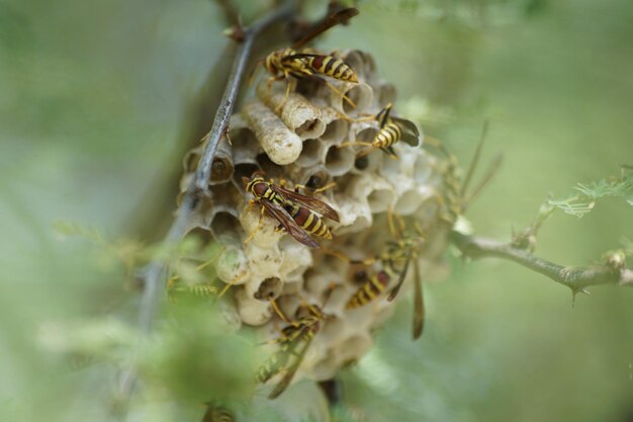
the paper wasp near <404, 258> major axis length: 1.0 in.
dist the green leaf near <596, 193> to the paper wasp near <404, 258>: 1.7 in.
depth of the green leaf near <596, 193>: 7.2 in.
